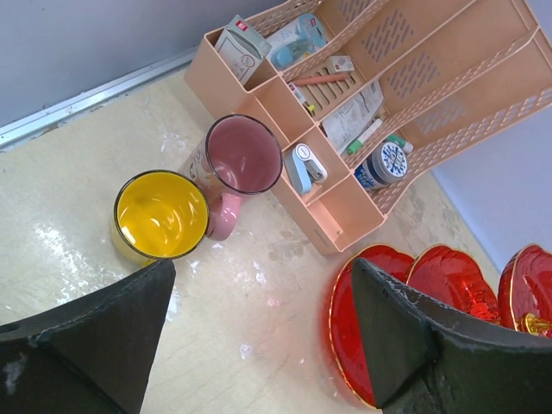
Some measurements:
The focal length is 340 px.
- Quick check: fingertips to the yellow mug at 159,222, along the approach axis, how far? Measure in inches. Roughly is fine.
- Approximately 7 inches.
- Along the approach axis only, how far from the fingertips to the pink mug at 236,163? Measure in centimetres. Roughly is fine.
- Around 25 centimetres to go.
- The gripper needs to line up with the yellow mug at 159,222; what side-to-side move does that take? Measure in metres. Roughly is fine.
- Roughly 0.13 metres left.
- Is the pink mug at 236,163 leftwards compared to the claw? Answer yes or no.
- Yes
